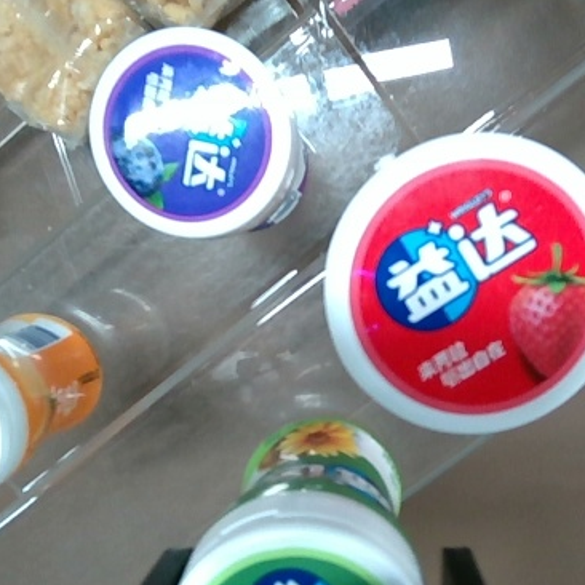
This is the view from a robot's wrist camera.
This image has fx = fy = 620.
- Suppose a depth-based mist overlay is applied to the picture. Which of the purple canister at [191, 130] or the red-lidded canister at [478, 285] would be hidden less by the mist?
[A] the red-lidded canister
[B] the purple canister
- [A]
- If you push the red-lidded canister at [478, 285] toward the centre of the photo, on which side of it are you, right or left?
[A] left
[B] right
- [B]
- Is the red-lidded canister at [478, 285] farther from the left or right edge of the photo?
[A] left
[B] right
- [A]
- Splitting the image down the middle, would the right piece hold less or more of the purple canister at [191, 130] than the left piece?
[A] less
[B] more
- [A]
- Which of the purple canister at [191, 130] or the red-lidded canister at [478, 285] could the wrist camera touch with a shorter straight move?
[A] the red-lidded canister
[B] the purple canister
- [A]
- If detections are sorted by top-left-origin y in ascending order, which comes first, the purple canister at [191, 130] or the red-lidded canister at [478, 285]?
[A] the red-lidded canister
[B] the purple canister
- [B]
